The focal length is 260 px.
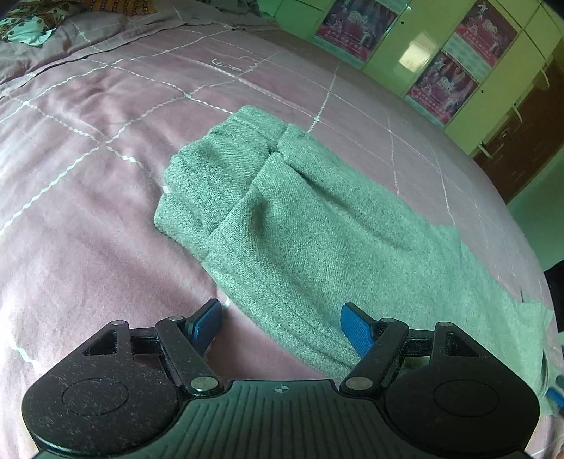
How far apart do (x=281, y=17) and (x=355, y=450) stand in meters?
2.075

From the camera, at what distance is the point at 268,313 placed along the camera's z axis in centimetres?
13.9

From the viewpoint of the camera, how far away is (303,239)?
0.168 m

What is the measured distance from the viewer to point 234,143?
17.4 cm

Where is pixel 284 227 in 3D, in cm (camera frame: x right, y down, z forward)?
(0.2, -0.9, 16.4)

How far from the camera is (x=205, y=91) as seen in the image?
289 millimetres

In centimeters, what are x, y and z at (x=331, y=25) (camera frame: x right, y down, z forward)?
(33.9, -148.3, 131.6)

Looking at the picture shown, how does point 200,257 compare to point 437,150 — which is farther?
point 437,150

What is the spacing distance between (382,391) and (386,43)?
6.576 feet

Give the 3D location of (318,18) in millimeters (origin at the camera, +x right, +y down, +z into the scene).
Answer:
(250, -1533, 1296)

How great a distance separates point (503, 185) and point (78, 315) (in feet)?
12.004

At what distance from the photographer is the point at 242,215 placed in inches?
5.62

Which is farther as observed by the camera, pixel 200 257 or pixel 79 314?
pixel 200 257

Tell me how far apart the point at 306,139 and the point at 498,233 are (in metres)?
0.666

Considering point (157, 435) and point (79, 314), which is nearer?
point (157, 435)

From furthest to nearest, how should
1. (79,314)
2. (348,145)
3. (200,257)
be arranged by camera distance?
(348,145)
(200,257)
(79,314)

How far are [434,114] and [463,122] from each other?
0.279 meters

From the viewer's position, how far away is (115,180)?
0.519 ft

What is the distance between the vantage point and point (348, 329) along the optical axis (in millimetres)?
135

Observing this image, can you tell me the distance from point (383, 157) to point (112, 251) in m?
0.408

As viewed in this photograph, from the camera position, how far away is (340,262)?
0.176m

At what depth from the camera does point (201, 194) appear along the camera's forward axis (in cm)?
14.2

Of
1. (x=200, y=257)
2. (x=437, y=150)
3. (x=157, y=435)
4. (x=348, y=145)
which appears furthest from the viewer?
(x=437, y=150)
